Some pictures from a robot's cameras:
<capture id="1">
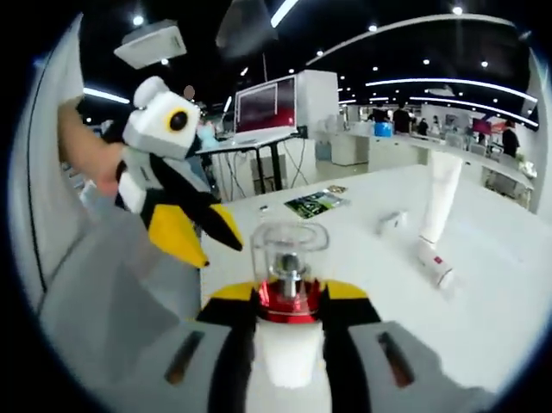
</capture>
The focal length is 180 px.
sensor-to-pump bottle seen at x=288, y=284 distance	9 cm
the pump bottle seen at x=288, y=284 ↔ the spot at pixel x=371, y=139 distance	320 cm
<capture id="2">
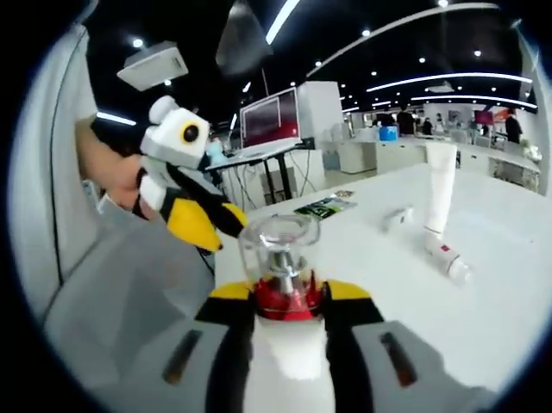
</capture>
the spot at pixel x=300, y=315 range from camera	8 cm
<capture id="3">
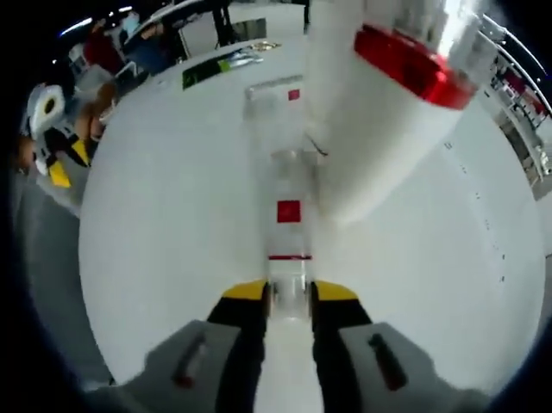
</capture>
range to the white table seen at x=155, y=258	13 cm
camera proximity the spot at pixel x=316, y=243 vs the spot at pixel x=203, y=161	The spot at pixel x=316, y=243
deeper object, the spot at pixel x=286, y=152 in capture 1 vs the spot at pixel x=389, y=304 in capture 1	The spot at pixel x=286, y=152 in capture 1
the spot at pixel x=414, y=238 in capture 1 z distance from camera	31 cm
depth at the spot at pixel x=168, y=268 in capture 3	12 cm
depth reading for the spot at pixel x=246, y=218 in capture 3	14 cm
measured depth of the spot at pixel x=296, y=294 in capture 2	8 cm
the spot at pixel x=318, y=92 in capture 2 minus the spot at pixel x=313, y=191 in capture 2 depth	176 cm
